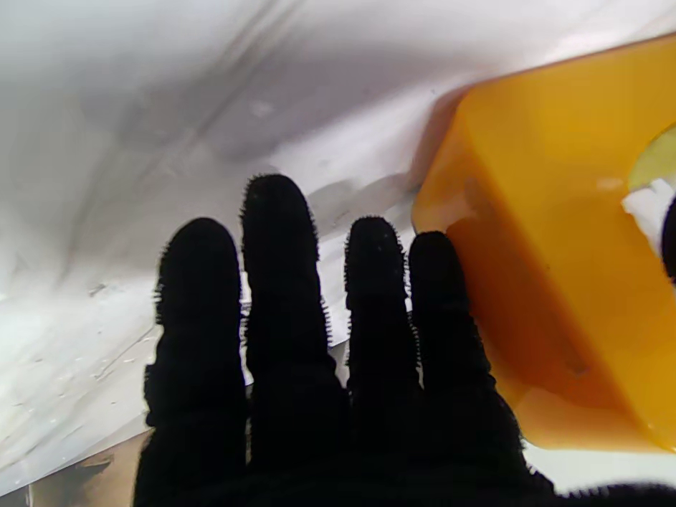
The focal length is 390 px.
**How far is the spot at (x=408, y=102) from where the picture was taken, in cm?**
11.1

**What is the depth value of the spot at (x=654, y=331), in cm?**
9.0

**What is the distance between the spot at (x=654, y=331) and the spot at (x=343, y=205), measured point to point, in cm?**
10.8

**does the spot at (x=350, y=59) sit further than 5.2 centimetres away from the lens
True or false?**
true

